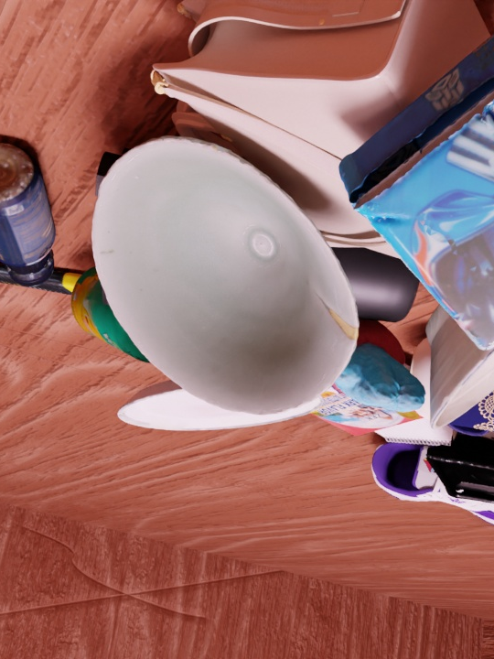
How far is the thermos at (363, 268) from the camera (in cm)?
58.0
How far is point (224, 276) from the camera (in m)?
0.459
